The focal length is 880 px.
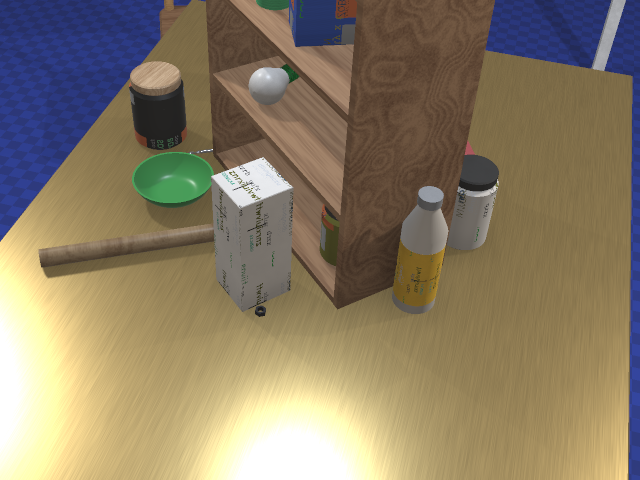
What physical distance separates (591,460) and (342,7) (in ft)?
1.926

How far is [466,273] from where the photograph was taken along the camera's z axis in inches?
47.03

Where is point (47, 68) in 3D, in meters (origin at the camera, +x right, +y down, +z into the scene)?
(-0.988, -0.622, 3.177)

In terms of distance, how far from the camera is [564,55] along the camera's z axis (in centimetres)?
340.3

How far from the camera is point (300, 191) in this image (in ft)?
4.229

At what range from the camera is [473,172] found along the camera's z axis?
115.8 cm

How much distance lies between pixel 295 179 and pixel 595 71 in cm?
64.1

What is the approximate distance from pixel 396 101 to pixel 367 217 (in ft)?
0.527

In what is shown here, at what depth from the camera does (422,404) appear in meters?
1.032

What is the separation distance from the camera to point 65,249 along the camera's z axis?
115.8 centimetres

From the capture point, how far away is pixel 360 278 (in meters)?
1.120

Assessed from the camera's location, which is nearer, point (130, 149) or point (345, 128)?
point (345, 128)

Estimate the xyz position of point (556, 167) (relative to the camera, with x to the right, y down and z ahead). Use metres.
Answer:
(0.371, -0.114, 1.376)

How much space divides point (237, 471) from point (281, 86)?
1.662 ft

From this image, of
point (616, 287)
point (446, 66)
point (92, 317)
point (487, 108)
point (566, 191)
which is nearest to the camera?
point (446, 66)

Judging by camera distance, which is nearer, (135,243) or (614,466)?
(614,466)

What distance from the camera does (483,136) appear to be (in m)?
1.427
